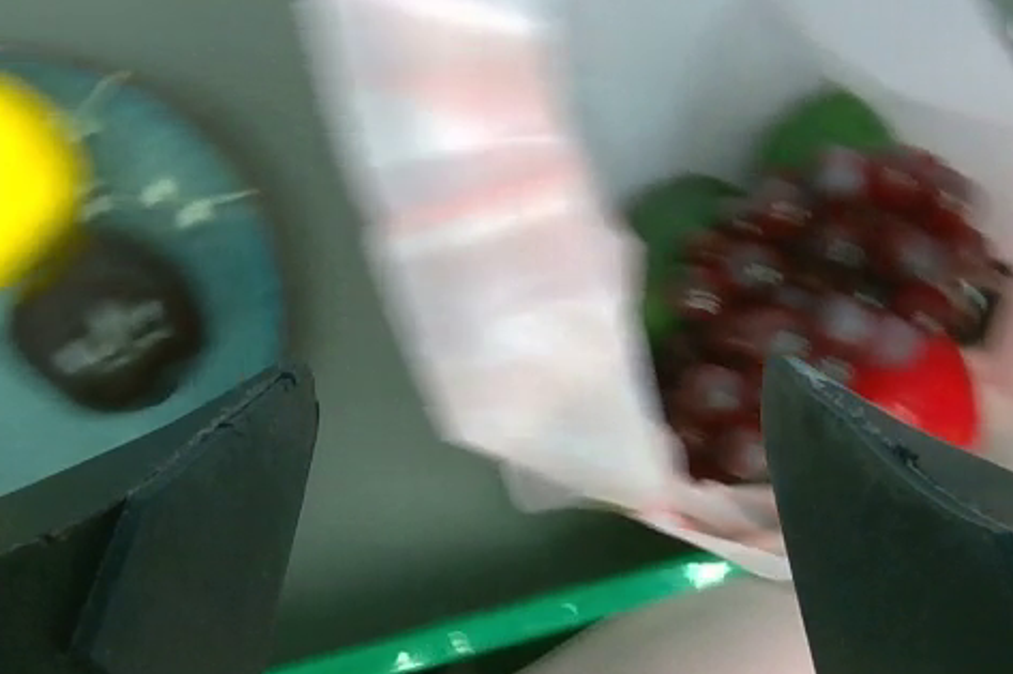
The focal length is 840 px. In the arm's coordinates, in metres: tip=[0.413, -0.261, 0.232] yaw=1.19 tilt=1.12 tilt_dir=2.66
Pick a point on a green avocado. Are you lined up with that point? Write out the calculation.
Green avocado: pixel (834, 118)
Spot straight below the gripper: (473, 412)
Gap right in the image ≈ 0.146 m
Gap up in the image ≈ 0.120 m
Image right, in the arm's axes = (cos(yaw), sin(yaw)) = (cos(1.19), sin(1.19)) = (0.372, 0.928)
Image up, in the arm's axes = (-sin(yaw), cos(yaw)) = (-0.928, 0.372)
Move = gap right · image right + gap up · image up = 0.146 · (0.372, 0.928) + 0.120 · (-0.928, 0.372) = (-0.057, 0.180) m
New position = tip + move = (0.413, -0.261) + (-0.057, 0.180) = (0.356, -0.081) m
Length of the move = √((-0.057)² + 0.180²) = 0.189 m
Lined up (within 0.02 m)? 0.189 ≥ 0.02, so no
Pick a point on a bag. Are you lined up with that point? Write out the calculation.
Bag: pixel (515, 78)
Spot straight below the gripper: (473, 412)
Gap right in the image ≈ 0.005 m
Gap up in the image ≈ 0.086 m
Image right, in the arm's axes = (cos(yaw), sin(yaw)) = (cos(1.19), sin(1.19)) = (0.372, 0.928)
Image up, in the arm's axes = (-sin(yaw), cos(yaw)) = (-0.928, 0.372)
Move = gap right · image right + gap up · image up = 0.005 · (0.372, 0.928) + 0.086 · (-0.928, 0.372) = (-0.078, 0.037) m
New position = tip + move = (0.413, -0.261) + (-0.078, 0.037) = (0.335, -0.224) m
Length of the move = √((-0.078)² + 0.037²) = 0.086 m
Lined up (within 0.02 m)? 0.086 ≥ 0.02, so no
